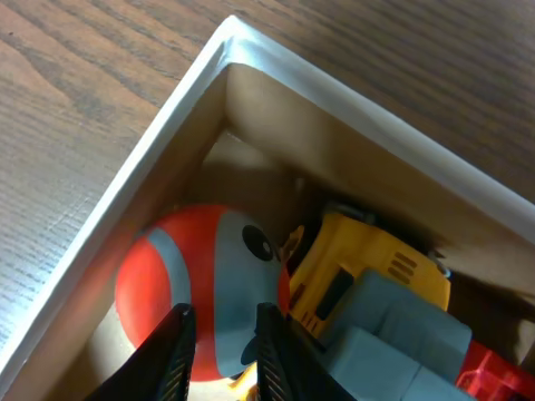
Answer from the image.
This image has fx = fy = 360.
The lateral move that lines the hand up with the red toy at [201, 262] is 7 millimetres to the left.
For the arm to point straight at the red toy at [201, 262], its up/down shift in the gripper's own frame is 9 millimetres up.
The approach-axis offset between the TCP and the red toy at [201, 262] is 19 millimetres.
